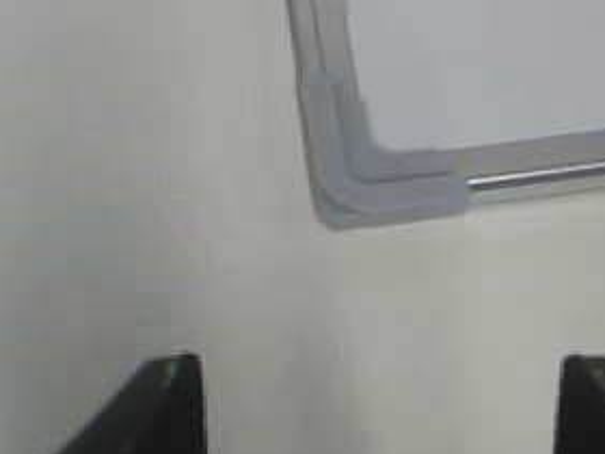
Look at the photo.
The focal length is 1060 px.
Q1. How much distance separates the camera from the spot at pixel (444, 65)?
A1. 35.1 cm

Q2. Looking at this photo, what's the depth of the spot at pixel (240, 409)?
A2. 32.3 cm

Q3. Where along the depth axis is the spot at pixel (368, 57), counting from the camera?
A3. 35.2 cm

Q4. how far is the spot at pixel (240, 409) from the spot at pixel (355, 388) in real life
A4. 3.5 cm

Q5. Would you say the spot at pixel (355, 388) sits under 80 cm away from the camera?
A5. Yes

